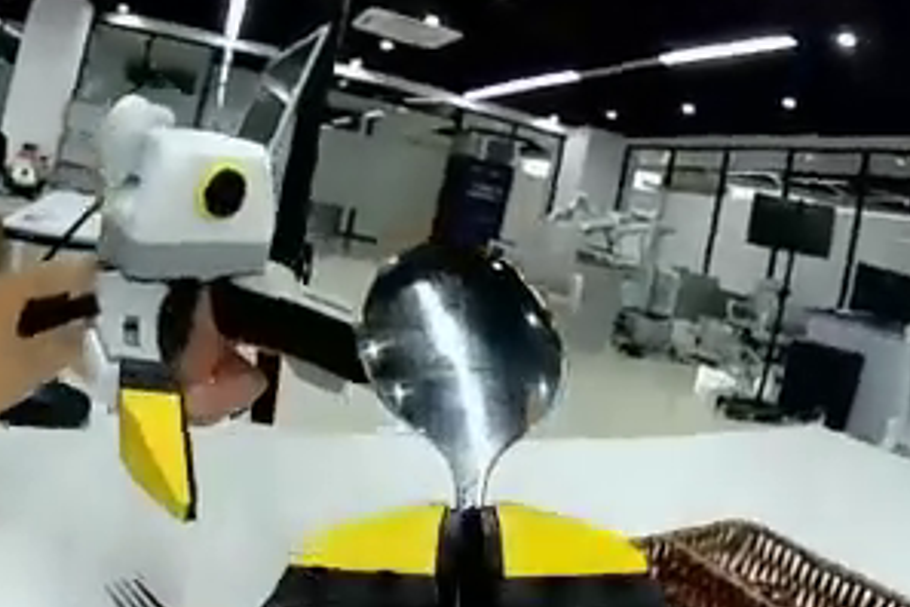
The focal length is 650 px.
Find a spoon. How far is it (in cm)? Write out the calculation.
Position in the image: (458, 335)
Edges: (396, 261), (522, 435)
Apparent size = √((522 − 396)² + (435 − 261)²) = 215 px
Physical size ≈ 4.7 cm
Distance = focal length × physical size / apparent size = 650 × 4.7 / 215 = 14.2 cm
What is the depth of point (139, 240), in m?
0.248
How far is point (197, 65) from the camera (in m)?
5.429
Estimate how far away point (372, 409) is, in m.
3.013
